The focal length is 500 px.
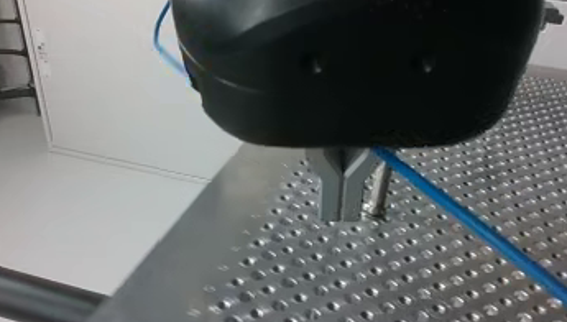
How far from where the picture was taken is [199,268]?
308mm

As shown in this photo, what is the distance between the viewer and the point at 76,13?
1440mm

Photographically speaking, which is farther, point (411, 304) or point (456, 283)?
point (456, 283)

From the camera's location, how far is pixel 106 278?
1.224 meters

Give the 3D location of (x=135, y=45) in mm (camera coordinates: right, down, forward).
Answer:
(-411, -321, 1429)

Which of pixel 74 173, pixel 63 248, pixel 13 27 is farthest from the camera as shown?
pixel 13 27

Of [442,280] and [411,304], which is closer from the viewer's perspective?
[411,304]

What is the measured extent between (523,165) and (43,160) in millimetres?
1570

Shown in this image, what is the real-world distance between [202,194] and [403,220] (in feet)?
0.499

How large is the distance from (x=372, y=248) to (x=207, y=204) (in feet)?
0.407

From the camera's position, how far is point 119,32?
4.679 ft

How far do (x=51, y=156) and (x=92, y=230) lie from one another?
0.449m

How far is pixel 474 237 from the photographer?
355 mm

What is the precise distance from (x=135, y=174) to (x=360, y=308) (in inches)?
56.21

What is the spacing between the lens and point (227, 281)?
0.983 feet

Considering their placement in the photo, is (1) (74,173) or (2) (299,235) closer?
(2) (299,235)

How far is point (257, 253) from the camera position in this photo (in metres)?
0.324

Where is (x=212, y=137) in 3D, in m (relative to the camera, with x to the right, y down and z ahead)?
(-0.210, -0.070, 1.500)

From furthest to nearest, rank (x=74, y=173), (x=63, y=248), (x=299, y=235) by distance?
(x=74, y=173), (x=63, y=248), (x=299, y=235)

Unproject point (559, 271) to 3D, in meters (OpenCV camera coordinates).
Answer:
(0.186, 0.075, 0.328)

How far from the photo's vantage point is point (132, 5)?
137.8cm

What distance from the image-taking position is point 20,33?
5.884 feet

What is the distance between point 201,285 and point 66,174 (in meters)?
1.446
